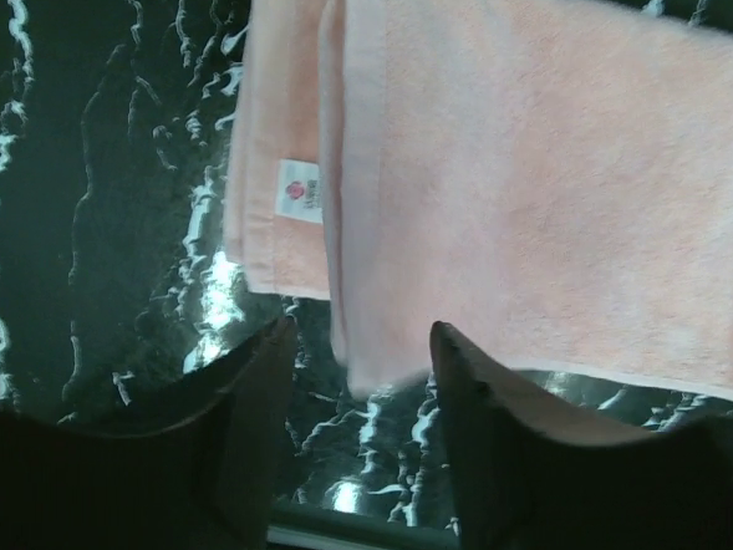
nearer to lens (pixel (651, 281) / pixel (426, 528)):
pixel (651, 281)
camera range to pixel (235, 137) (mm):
247
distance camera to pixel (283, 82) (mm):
226
